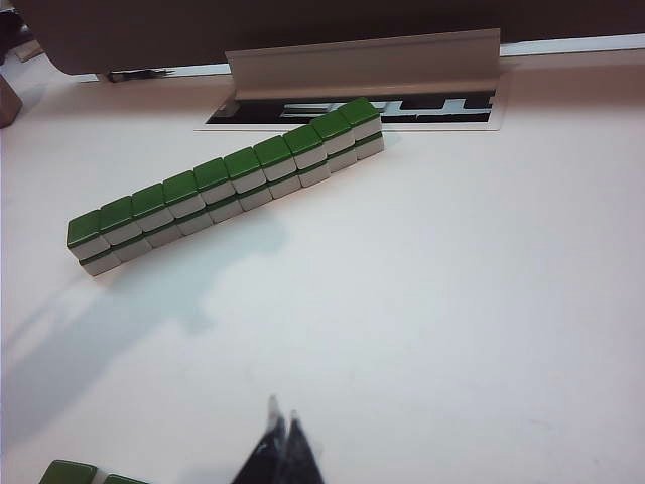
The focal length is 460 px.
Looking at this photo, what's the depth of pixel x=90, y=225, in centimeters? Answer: ~44.7 cm
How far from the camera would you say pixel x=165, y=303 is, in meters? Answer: ~0.413 m
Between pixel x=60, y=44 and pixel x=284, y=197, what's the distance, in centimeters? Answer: ~59.0 cm
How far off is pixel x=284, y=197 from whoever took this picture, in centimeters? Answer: ~48.2 cm
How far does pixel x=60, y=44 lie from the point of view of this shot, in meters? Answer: ~0.788 m
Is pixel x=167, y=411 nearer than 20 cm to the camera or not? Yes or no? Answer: no
